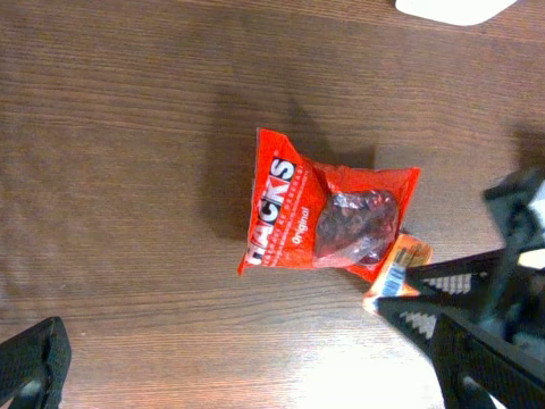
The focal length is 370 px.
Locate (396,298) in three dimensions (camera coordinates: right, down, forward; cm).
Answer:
(8.9, 6.8, 27.0)

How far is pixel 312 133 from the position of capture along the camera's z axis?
334 millimetres

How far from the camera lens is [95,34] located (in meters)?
0.283

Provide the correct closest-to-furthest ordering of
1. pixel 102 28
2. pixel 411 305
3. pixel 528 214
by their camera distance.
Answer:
pixel 528 214, pixel 411 305, pixel 102 28

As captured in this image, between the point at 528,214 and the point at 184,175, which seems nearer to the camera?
the point at 528,214

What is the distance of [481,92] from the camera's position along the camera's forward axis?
368 millimetres

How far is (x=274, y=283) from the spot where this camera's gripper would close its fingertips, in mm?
251

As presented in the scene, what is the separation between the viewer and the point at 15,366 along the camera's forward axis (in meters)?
0.074

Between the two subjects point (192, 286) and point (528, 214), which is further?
point (192, 286)

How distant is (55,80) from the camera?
28.0cm

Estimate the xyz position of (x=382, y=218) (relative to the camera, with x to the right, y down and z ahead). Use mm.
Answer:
(91, 12, 315)

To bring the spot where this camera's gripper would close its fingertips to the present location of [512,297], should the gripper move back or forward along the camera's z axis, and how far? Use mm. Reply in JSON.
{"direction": "forward", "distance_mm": 128}

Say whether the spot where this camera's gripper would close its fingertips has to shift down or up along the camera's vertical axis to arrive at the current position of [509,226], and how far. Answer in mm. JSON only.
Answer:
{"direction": "up", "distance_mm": 21}

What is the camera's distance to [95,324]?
30.9 centimetres

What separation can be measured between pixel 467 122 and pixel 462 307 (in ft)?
0.706

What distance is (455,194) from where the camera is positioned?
1.231ft

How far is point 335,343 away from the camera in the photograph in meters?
0.365

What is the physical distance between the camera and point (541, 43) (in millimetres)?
376

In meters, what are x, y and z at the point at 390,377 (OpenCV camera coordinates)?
(0.121, 0.179, 0.384)

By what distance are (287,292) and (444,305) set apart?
0.146 metres

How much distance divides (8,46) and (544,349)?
0.409 metres

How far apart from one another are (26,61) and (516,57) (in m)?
0.442

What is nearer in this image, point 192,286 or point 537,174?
point 537,174

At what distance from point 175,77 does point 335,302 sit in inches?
9.89

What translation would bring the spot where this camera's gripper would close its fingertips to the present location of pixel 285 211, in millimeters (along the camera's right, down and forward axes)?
(16, -28, 198)

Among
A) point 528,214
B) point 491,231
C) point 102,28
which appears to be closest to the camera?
point 528,214

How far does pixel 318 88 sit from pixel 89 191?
0.708 feet
